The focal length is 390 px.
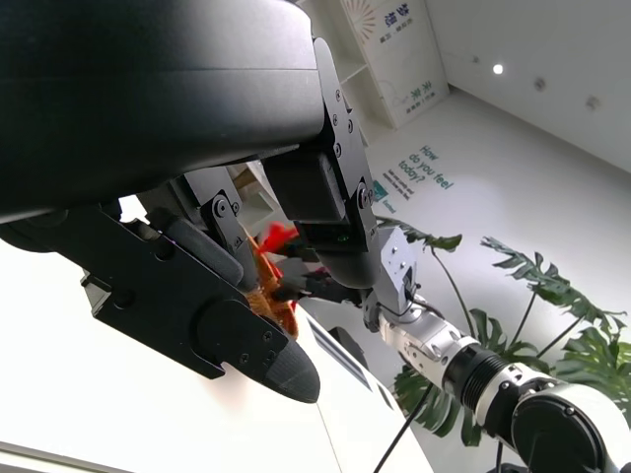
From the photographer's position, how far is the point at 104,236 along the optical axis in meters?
0.08

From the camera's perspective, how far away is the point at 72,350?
11.34 inches

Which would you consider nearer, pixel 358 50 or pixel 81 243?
pixel 81 243

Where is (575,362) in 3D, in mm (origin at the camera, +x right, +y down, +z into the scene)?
(1040, 514, 1582)

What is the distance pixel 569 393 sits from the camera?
0.35 metres

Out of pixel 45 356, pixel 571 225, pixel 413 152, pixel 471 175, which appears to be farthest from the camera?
pixel 413 152

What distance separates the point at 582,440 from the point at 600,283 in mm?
2554

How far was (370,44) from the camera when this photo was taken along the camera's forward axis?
3673mm

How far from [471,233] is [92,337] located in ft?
9.92

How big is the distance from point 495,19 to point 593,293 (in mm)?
2088

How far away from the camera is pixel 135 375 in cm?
32.9

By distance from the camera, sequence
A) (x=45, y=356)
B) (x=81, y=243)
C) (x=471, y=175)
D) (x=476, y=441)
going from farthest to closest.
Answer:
(x=471, y=175) → (x=476, y=441) → (x=45, y=356) → (x=81, y=243)

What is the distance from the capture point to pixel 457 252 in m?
2.97

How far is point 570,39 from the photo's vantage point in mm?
2438

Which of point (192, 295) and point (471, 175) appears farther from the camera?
point (471, 175)

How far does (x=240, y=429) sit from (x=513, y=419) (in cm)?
27.6

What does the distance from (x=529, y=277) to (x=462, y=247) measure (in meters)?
0.91

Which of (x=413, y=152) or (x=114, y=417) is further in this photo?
(x=413, y=152)

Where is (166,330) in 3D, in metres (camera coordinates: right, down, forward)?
(-0.037, 0.023, 0.093)

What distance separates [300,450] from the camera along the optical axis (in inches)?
20.10

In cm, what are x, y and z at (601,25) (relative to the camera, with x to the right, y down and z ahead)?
(159.8, -120.5, 220.2)

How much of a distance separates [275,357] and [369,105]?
448.3cm

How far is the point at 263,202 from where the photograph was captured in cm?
419.8
